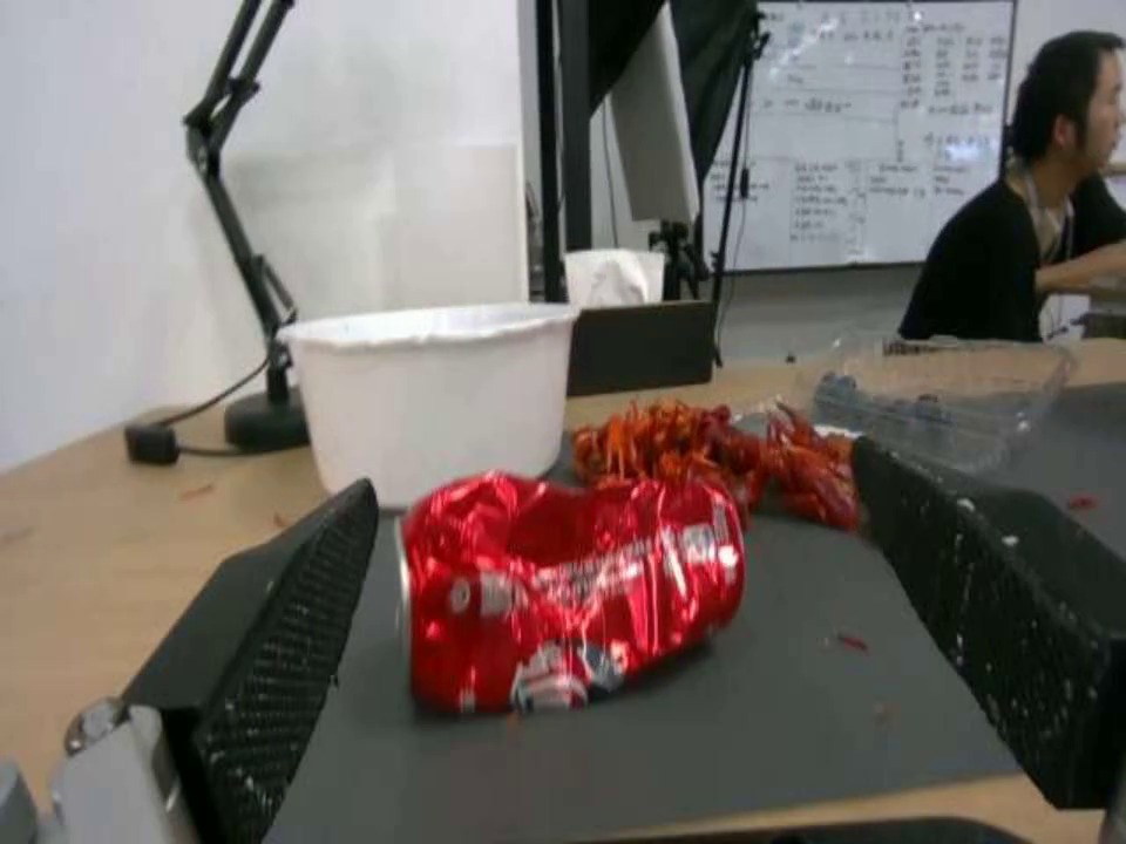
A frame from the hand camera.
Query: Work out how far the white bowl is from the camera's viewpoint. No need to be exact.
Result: 35 cm
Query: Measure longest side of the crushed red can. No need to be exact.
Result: 13 cm
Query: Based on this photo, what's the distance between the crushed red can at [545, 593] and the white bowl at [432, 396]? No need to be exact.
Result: 17 cm
